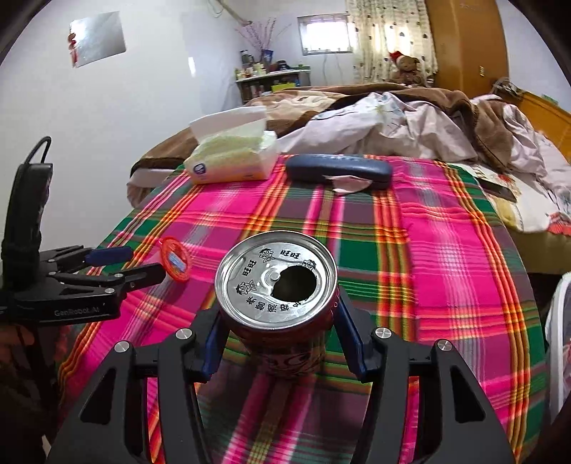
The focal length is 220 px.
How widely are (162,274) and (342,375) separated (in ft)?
0.529

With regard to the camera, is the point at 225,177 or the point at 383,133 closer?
the point at 225,177

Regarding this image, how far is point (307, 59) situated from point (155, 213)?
2561 mm

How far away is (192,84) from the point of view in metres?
1.386

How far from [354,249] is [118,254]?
0.242 meters

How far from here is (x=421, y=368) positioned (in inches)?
2.37

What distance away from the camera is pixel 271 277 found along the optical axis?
91 millimetres

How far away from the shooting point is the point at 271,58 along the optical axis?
1938 millimetres

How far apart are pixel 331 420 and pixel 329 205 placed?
21.1 centimetres

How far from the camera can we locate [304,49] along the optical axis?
179.3cm

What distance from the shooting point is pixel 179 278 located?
18.3 cm

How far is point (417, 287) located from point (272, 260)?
5.07 inches

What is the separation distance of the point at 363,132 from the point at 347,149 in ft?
0.203

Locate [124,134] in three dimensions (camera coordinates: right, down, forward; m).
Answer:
(-0.941, -0.619, 0.975)

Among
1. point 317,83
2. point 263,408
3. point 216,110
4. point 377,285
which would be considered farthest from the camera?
point 317,83

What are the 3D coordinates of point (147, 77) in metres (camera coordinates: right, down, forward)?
(-0.884, -1.062, 0.974)

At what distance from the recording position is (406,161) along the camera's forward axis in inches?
11.62

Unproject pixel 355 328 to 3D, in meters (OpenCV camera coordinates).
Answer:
(0.031, 0.037, 0.080)

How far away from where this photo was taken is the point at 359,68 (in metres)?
1.717

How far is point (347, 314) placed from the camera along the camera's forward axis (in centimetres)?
9.0

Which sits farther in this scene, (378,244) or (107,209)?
(107,209)

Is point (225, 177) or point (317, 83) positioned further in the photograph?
point (317, 83)

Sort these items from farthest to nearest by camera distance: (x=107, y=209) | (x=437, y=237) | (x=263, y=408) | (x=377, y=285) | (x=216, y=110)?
(x=216, y=110)
(x=107, y=209)
(x=437, y=237)
(x=377, y=285)
(x=263, y=408)
